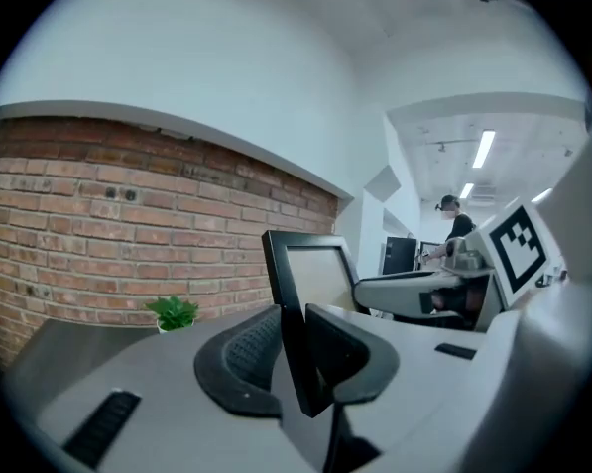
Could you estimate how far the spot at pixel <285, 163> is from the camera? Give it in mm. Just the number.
573
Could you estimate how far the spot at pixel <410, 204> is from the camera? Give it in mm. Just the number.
2367
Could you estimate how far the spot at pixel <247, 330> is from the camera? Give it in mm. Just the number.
71
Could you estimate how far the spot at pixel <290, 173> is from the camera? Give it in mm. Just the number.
663
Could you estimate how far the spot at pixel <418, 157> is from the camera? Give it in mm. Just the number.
2373
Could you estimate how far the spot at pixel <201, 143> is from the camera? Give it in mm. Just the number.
445
